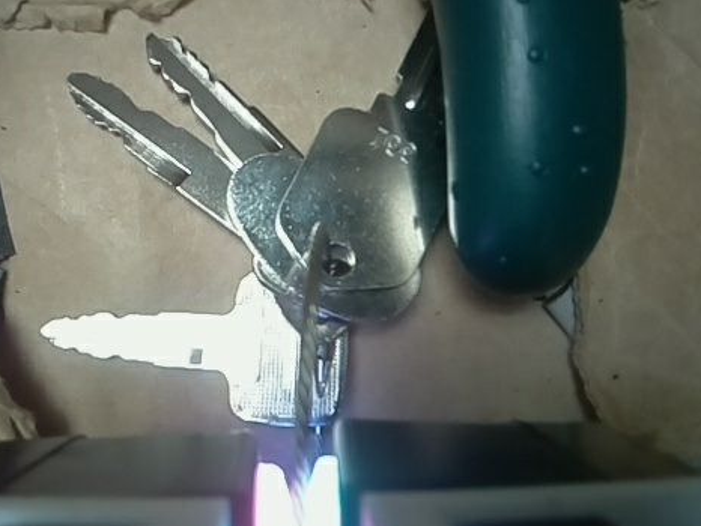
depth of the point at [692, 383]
8.8 centimetres
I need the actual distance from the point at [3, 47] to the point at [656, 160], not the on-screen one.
11.4 centimetres
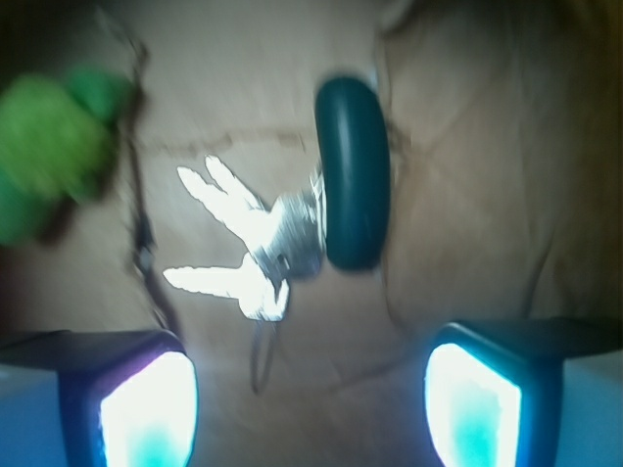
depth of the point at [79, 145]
10.5 centimetres
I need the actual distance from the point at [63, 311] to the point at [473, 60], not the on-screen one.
20.0 centimetres
